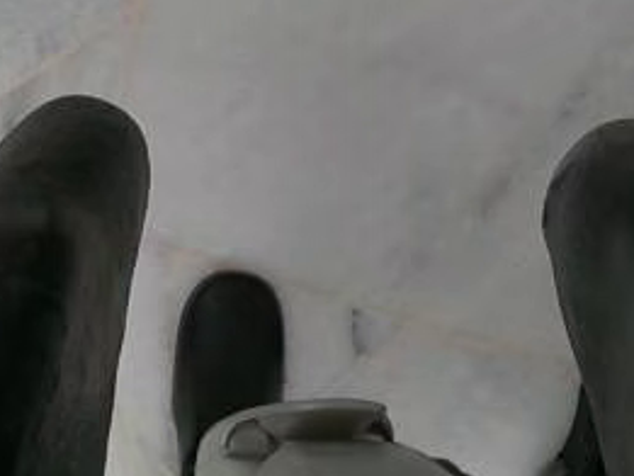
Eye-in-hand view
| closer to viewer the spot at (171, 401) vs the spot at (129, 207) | The spot at (129, 207). |
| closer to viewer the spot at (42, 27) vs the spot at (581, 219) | The spot at (581, 219). |
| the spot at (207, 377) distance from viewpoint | 62.6 cm. |
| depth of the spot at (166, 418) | 65.9 cm. |
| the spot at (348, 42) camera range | 64.7 cm. |
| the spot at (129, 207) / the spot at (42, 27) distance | 55.6 cm. |
